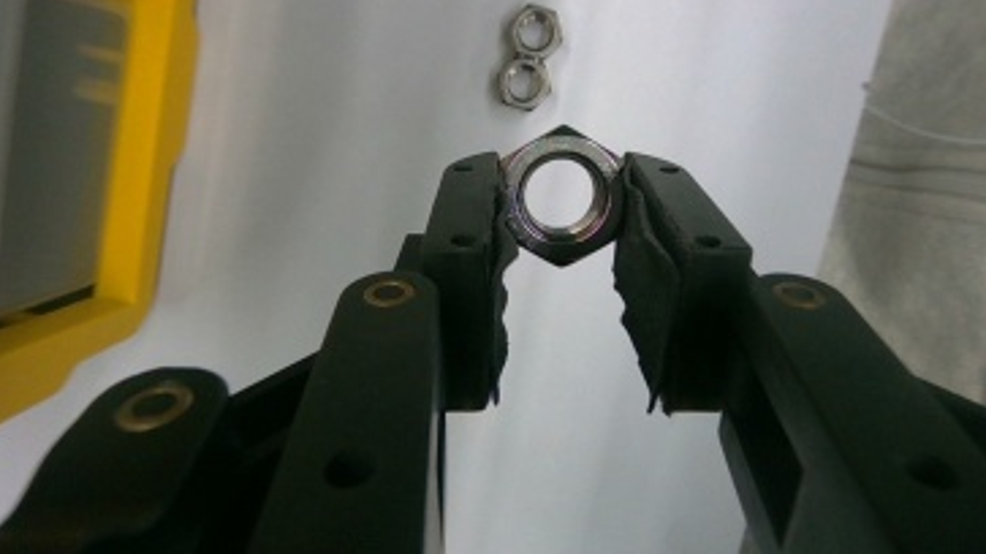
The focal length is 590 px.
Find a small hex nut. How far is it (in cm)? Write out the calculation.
Pixel: (536, 14)
Edge pixels: (512, 32), (560, 32)
Apparent span = 560 - 512 = 48 px
Physical span ≈ 2.0 cm
Depth = focal length × physical span / apparent span = 590 × 2.0 / 48 = 24.6 cm
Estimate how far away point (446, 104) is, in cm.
25.3
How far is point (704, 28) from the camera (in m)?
0.252
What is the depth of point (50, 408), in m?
0.262
